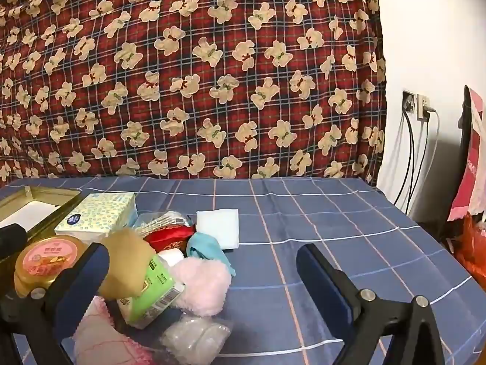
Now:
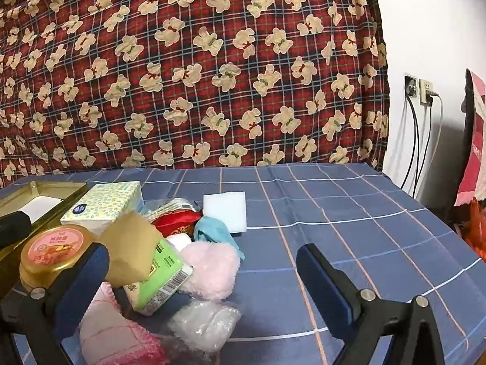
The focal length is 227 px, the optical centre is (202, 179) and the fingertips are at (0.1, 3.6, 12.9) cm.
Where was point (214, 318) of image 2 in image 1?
[204, 334]
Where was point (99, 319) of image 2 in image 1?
[93, 333]
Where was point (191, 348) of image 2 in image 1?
[181, 363]
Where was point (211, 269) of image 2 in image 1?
[203, 286]
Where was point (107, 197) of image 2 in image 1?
[101, 208]
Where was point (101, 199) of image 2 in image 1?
[95, 210]
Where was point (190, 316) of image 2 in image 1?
[181, 331]
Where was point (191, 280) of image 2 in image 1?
[182, 296]
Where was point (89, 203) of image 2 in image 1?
[83, 213]
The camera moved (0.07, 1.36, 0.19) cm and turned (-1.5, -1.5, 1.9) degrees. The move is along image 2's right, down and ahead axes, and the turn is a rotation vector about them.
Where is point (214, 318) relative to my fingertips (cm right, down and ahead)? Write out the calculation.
In image 1: (204, 334)
Lens distortion: too large to triangulate
Depth ≈ 16.6 cm
Right of the camera ≈ 1.0 cm
Down from the camera ≈ 11.7 cm
From the fingertips = (right, down, depth) − fingertips = (1.0, 11.7, 16.6) − (0.1, 3.6, 12.9) = (0.9, 8.1, 3.7) cm
Would closing now pinch that exact spot? no
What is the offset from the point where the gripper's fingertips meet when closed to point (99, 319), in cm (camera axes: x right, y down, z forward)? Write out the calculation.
In image 1: (93, 333)
Lens distortion: too large to triangulate
Depth ≈ 13.7 cm
Right of the camera ≈ -7.9 cm
Down from the camera ≈ 10.7 cm
From the fingertips = (right, down, depth) − fingertips = (-7.9, 10.7, 13.7) − (0.1, 3.6, 12.9) = (-8.0, 7.1, 0.8) cm
Would closing now pinch that exact spot? no
